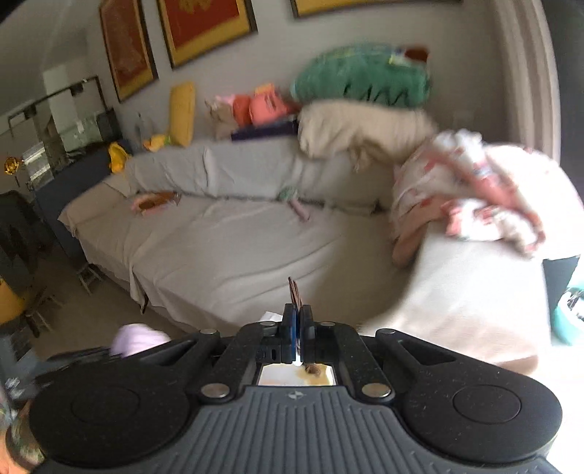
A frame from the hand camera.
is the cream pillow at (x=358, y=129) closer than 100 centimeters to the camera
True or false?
True.
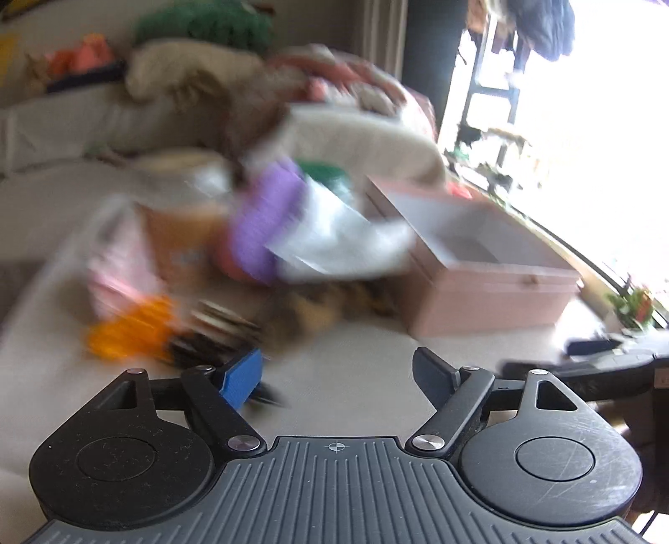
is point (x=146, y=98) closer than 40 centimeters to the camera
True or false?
False.
